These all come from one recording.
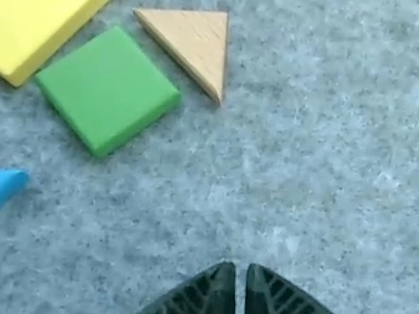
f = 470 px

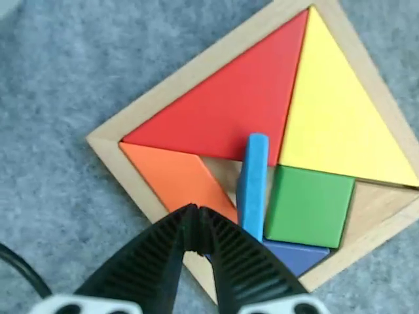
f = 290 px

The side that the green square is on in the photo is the right.
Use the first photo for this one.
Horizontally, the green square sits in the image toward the left.
